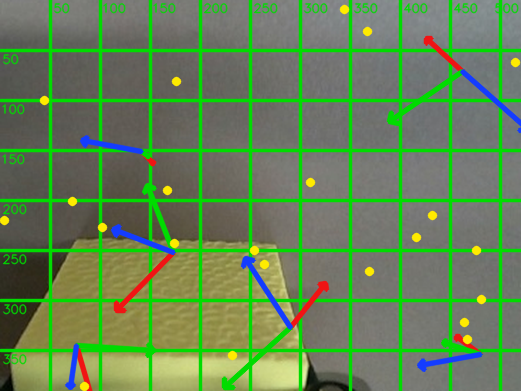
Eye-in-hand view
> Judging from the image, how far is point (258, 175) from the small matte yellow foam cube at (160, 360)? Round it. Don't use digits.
seven centimetres
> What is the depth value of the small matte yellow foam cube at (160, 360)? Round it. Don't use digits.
eleven centimetres
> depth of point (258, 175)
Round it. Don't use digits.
sixteen centimetres
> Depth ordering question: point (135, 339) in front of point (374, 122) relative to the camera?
yes
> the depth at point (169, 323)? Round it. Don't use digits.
twelve centimetres
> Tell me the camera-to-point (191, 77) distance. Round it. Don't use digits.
fifteen centimetres
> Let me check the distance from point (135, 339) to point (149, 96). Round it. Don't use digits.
seven centimetres
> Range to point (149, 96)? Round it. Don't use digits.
fifteen centimetres
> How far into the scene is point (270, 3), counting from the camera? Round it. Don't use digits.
fifteen centimetres
